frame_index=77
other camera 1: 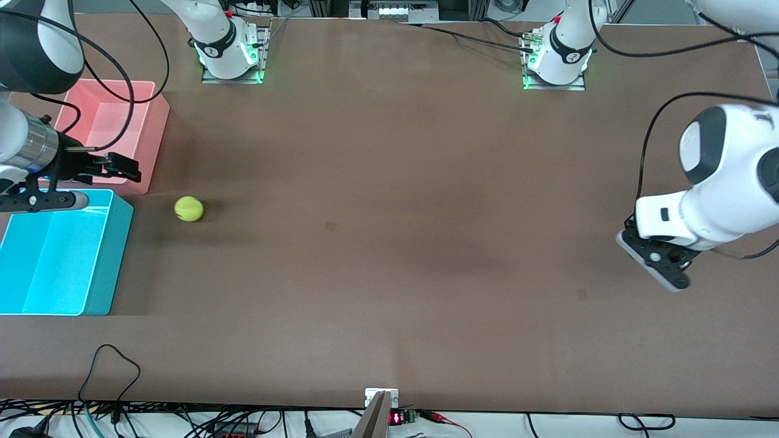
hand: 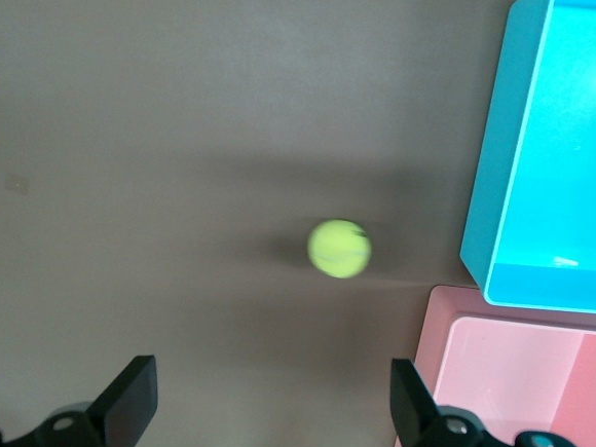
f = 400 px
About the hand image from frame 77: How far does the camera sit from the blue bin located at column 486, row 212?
Maybe 42.9 cm.
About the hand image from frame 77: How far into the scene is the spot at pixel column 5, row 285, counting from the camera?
The spot at pixel column 5, row 285 sits about 53.3 cm away.
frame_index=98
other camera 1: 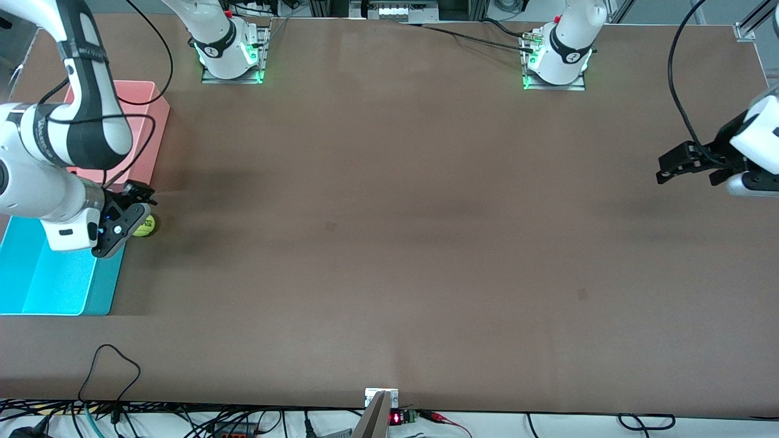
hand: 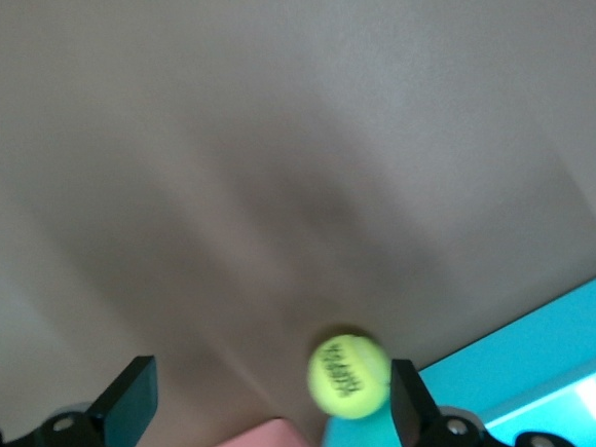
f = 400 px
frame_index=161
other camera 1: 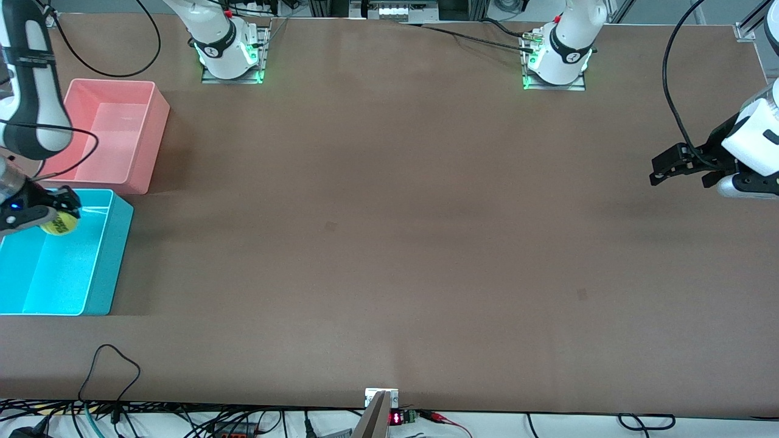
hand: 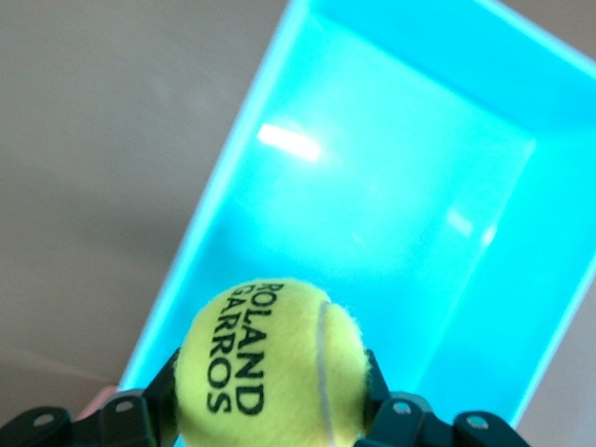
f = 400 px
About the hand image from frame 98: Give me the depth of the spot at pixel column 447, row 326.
35.5 cm or so.
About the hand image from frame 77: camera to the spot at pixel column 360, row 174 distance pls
Roughly 47.7 cm.
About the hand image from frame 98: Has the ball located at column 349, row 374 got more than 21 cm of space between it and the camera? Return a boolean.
true
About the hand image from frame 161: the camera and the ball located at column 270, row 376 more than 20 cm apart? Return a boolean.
false
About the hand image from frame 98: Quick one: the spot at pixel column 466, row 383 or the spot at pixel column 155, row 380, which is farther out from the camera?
Probably the spot at pixel column 466, row 383.
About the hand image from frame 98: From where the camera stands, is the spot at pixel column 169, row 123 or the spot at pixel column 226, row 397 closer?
The spot at pixel column 169, row 123 sits closer.
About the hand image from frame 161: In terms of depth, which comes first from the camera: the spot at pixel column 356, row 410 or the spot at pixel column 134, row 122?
The spot at pixel column 356, row 410 is nearer.
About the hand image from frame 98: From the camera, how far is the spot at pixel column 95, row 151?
I'd say 35.0 cm.
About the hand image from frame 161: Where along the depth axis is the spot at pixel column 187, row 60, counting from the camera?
It's roughly 29.6 cm from the lens.
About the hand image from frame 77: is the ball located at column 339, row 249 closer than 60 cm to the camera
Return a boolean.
true
